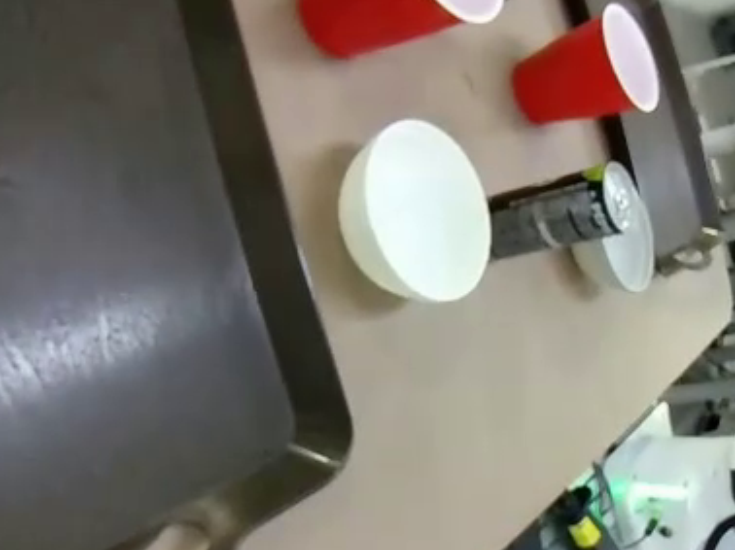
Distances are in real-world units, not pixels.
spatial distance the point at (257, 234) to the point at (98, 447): 139 mm.
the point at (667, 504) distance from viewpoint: 884 mm.
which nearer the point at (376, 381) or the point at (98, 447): The point at (98, 447).
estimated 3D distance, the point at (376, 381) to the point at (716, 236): 671 mm.
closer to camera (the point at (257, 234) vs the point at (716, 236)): The point at (257, 234).
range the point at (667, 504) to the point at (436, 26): 772 mm.
